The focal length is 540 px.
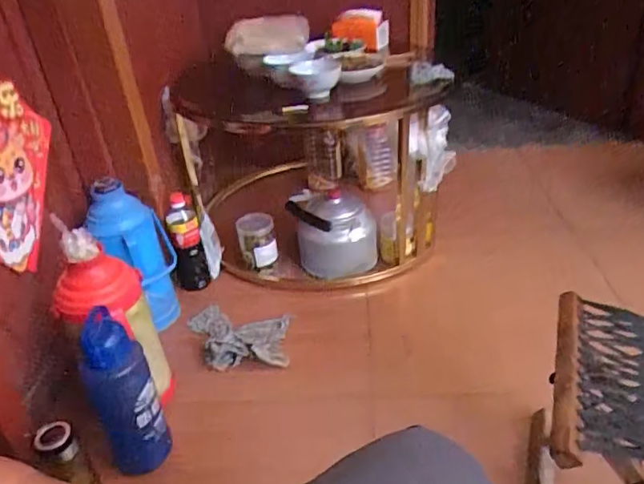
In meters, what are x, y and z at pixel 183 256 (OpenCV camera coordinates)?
(-0.339, 0.034, 1.316)

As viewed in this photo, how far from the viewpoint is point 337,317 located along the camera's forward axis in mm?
1255

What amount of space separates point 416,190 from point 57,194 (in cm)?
83.1

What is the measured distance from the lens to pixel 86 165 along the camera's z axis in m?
1.192

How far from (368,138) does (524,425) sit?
2.819ft

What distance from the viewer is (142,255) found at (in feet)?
3.815

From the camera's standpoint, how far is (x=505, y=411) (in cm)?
105.8

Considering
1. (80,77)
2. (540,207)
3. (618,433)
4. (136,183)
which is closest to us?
(618,433)

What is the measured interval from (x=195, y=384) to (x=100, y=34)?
71.7 cm

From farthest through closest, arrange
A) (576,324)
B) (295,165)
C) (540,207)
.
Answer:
(295,165) > (540,207) > (576,324)

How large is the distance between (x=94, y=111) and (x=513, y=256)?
109.0 centimetres

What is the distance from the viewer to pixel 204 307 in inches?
53.99

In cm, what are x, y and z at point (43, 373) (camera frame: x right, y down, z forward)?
(-48.5, 23.0, 93.6)

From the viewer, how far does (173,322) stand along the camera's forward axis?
1.259 m

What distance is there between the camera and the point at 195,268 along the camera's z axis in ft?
4.416

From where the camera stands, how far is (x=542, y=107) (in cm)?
193.7

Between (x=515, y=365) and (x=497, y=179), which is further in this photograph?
(x=497, y=179)

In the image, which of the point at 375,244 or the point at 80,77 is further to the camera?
the point at 375,244

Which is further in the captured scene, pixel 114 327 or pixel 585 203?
pixel 585 203

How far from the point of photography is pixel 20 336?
945 mm

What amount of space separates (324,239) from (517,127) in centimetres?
110.1

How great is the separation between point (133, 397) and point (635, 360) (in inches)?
29.76

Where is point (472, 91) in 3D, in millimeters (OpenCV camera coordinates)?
(509, -509, 1820)
